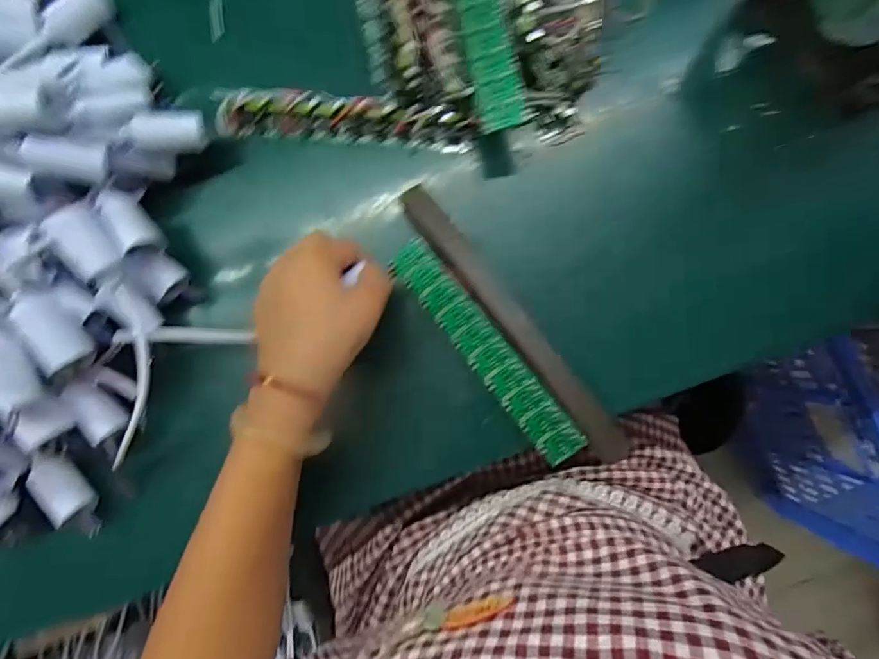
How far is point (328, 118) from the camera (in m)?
0.350
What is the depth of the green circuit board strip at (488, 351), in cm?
33.6
